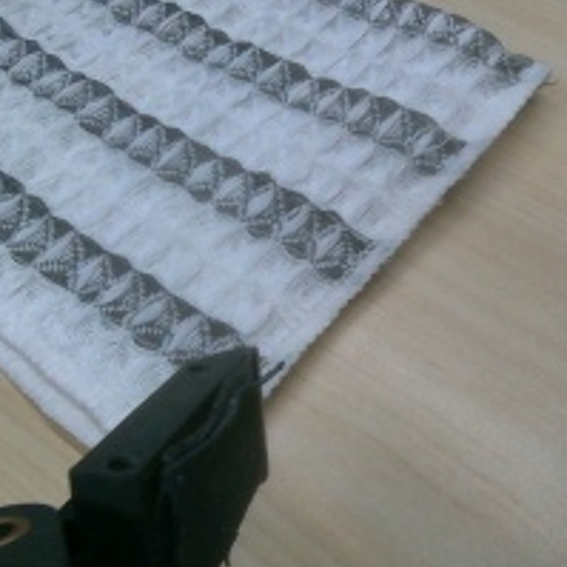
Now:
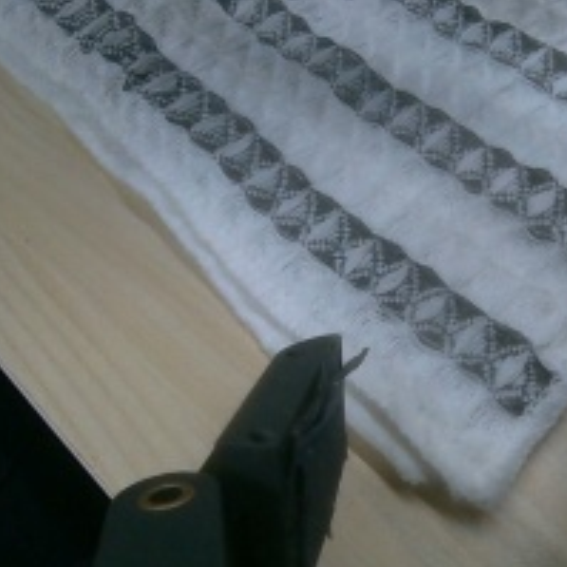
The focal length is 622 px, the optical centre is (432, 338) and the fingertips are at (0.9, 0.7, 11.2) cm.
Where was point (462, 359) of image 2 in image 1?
[176, 355]
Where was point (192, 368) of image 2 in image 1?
out of view
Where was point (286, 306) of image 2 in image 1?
[16, 326]
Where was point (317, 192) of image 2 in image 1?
[55, 217]
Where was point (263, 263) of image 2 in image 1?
out of view
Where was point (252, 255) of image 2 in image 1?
out of view
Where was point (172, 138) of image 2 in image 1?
out of view
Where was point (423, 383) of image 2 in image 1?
[132, 381]
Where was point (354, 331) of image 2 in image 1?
[77, 342]
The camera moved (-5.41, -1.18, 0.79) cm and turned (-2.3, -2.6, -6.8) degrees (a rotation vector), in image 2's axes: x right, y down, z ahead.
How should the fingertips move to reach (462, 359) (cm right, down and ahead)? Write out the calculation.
Match in image 1: (176, 355)
Lens distortion: small
Without the rotation = (176, 355) rotated by (2.3, 2.6, 6.8) degrees = (209, 302)
Disparity in x = 209 − 462 = -253 px
Pixels from centre = 209 − 432 = -223 px
Depth = (focal length × move right − pixels from centre × move ahead) / disparity = (622 × (-5.41) − (-223) × 0.79) / (-253) = (-3365.02 − (-176.17)) / (-253) = -3188.85 / (-253) = 12.6 cm
Right of the camera = (x − centre x) × depth / focal length = (462 − 432) × 12.6 / 622 = 0.6 cm
Down from the camera = (y − centre y) × depth / focal length = (359 − 338) × 12.6 / 622 = 0.4 cm
Offset = (right, down, depth) − fingertips = (0.6, 0.4, 12.6) − (0.9, 0.7, 11.2) = (-0.3, -0.3, 1.4) cm
If I closed now, would that point be between the fingertips? maybe
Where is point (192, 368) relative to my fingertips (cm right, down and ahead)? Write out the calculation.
Match in image 1: out of view, so can't triangulate
Depth ≈ 12.9 cm
Right of the camera = (x − centre x) × depth / focal length = (192 − 432) × 12.9 / 622 = -5.0 cm
Down from the camera = (y − centre y) × depth / focal length = (368 − 338) × 12.9 / 622 = 0.6 cm
Offset = (right, down, depth) − fingertips = (-5.0, 0.6, 12.9) − (0.9, 0.7, 11.2) = (-5.9, -0.1, 1.7) cm
If I closed now, would that point be between the fingertips? no
